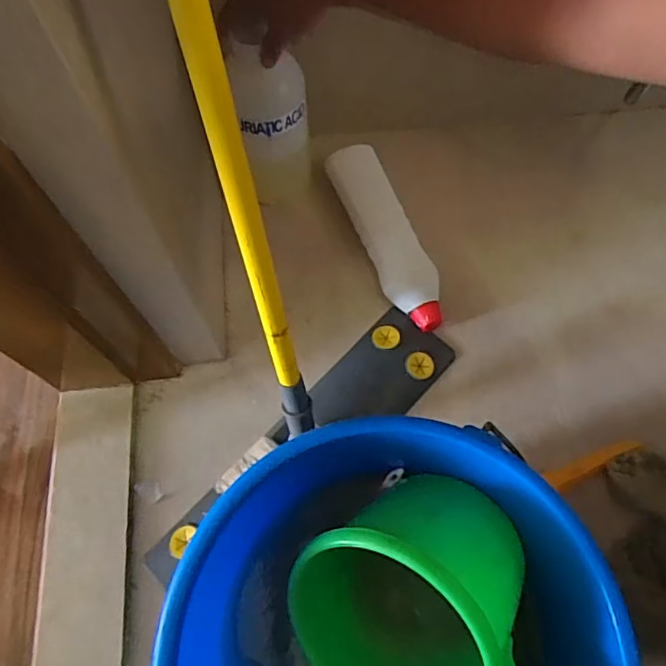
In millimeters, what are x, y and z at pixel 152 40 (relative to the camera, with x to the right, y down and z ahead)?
(-134, -218, 409)

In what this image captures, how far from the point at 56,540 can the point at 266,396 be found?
9.75 inches

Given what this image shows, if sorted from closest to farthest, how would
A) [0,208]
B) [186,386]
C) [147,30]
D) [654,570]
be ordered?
1. [0,208]
2. [147,30]
3. [654,570]
4. [186,386]

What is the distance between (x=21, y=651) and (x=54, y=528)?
0.171 m

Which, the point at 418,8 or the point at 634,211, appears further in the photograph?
the point at 634,211

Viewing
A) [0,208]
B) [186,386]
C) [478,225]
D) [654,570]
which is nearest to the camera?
[0,208]

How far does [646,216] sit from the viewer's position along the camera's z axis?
0.711 metres

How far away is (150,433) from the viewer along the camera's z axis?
0.596 meters

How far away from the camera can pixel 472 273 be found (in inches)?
26.57

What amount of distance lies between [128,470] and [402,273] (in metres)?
0.366

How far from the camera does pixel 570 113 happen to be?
74.4 cm

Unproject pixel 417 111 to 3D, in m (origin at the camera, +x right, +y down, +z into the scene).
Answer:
(0.111, -0.292, 0.727)

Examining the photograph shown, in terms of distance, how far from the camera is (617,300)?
657mm

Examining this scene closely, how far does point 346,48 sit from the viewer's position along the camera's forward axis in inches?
24.79

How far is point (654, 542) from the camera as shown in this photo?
512 millimetres

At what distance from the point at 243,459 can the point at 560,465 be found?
0.331m

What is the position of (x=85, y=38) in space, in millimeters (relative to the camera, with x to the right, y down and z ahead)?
(-133, -158, 296)

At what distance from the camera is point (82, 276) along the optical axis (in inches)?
17.13

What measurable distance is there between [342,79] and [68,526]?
0.582m

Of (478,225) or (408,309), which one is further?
(478,225)

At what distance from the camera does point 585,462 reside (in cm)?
57.3

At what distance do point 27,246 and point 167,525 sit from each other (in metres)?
0.310

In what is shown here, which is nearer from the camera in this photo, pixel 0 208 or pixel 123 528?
pixel 0 208
